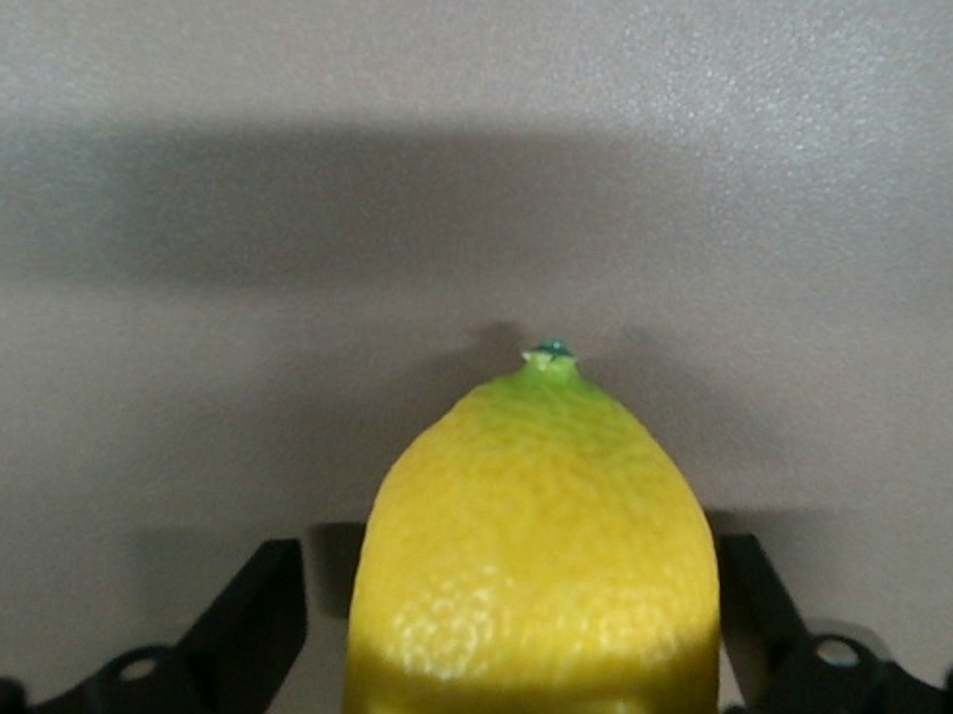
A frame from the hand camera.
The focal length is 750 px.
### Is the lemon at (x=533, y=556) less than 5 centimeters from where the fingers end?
Nope.

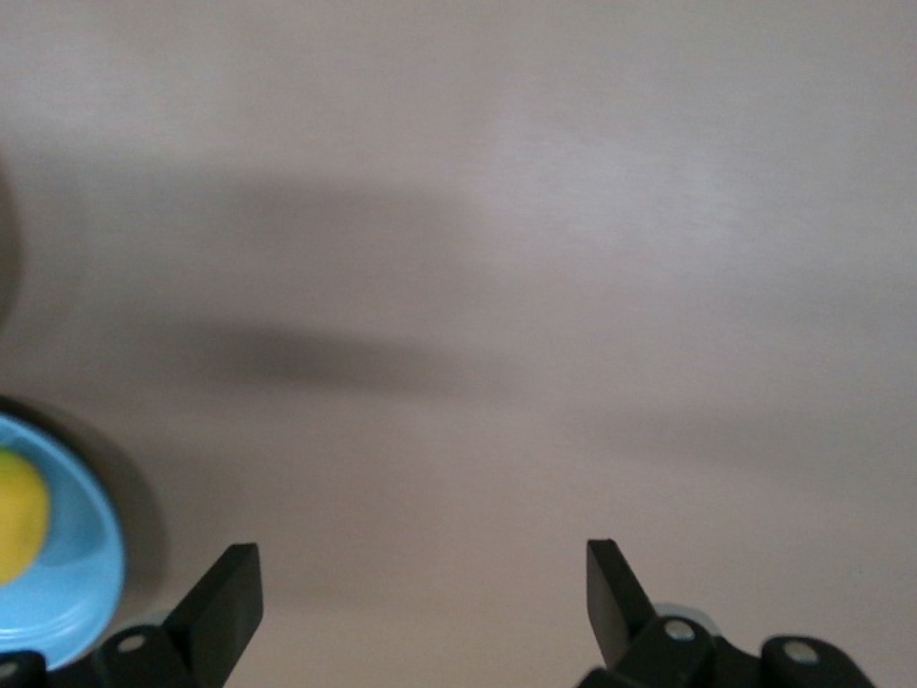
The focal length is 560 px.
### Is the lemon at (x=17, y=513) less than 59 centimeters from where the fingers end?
Yep.

